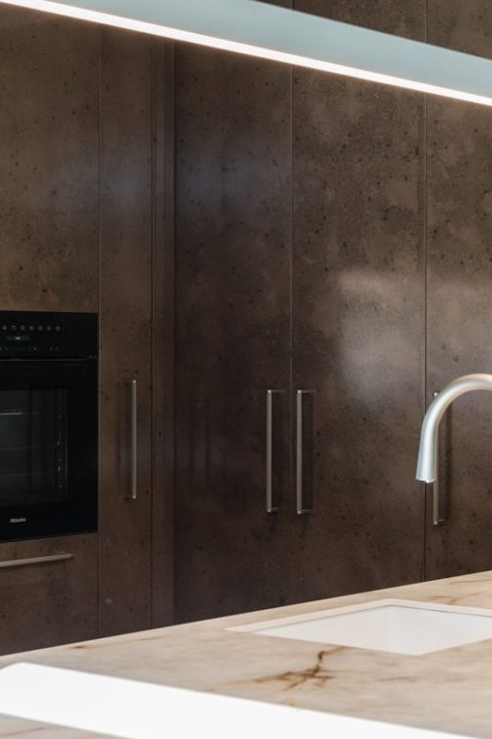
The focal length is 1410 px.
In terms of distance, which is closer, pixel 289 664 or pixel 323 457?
pixel 289 664

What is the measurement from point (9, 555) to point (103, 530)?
0.36 meters

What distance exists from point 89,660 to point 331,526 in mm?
2186

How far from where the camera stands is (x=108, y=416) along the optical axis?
14.3 ft

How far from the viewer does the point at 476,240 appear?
3984mm

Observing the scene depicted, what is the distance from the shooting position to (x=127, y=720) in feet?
5.86

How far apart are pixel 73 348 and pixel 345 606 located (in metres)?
1.79

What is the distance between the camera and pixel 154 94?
4.52m

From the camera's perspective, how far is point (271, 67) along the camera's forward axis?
4379 mm

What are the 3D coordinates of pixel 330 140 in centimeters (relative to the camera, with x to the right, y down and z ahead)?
(26, -69, 426)

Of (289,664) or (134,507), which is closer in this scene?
(289,664)

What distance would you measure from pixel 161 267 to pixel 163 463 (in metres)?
0.63

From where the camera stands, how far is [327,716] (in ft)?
5.83

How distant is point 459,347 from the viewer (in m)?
4.01

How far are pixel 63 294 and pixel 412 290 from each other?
1033 mm

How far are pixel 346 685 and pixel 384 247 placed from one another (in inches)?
91.9

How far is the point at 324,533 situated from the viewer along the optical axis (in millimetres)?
4270

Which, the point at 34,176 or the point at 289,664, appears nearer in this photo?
the point at 289,664

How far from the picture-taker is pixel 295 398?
4330 mm

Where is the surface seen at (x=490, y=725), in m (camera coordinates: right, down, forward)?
(0.30, 0.43, 1.72)

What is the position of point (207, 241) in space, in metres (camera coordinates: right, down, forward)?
(-0.12, -0.41, 4.54)
